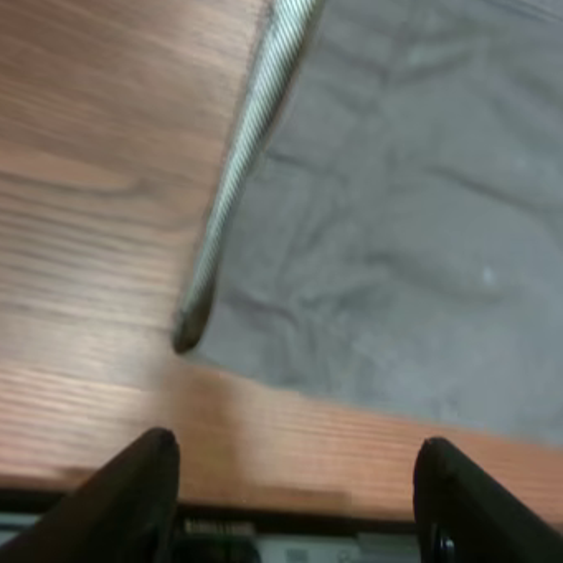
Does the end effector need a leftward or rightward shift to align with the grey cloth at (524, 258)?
Right.

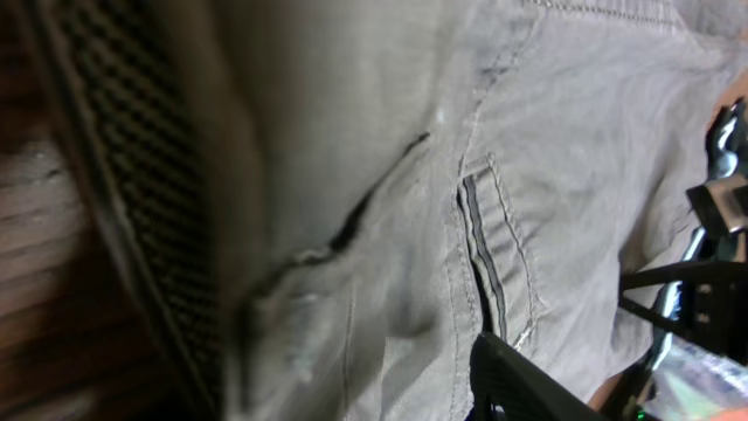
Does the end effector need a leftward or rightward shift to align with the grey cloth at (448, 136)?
Right.

